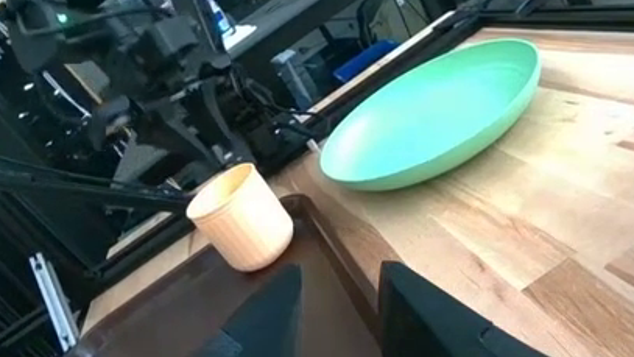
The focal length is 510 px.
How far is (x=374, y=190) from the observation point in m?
0.499

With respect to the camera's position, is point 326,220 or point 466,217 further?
point 326,220

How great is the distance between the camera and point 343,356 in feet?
1.193

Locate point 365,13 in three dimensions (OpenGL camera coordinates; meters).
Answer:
(0.333, 1.153, -3.586)

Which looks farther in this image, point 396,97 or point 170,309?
point 396,97

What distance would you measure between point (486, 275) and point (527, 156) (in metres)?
0.139

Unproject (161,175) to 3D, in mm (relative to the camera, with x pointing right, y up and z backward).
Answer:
(-336, 7, -1070)

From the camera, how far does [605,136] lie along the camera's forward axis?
1.349 feet

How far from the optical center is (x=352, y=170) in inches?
22.87

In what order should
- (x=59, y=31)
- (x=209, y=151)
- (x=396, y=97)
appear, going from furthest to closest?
(x=396, y=97), (x=209, y=151), (x=59, y=31)

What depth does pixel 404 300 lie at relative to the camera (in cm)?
8.5

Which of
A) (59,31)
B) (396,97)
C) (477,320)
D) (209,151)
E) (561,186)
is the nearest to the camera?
(477,320)

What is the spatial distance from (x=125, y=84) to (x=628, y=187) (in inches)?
17.95

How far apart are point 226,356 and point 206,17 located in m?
0.736

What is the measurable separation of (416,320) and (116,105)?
471mm

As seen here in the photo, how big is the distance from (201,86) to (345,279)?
10.65 inches

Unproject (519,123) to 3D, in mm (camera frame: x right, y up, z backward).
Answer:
(194, 52, -497)

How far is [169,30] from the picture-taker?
1.638 feet

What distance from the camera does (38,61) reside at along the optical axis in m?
0.473

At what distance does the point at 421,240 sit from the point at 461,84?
254 millimetres

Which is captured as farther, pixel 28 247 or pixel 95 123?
pixel 28 247

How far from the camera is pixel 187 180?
3.442ft

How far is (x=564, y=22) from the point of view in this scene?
0.620 meters
